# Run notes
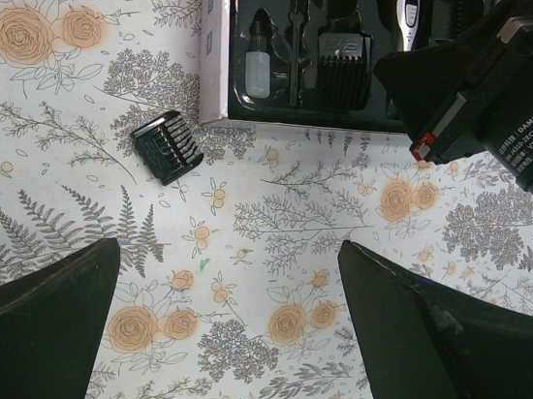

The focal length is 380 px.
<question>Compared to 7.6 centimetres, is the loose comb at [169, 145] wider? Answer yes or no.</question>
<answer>No</answer>
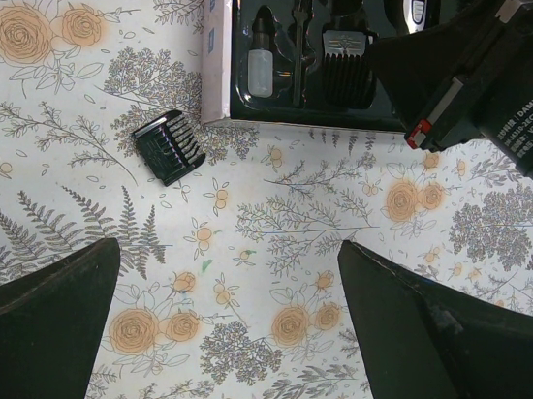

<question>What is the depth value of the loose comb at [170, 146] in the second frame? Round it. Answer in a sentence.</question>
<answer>Its depth is about 30 centimetres.</answer>
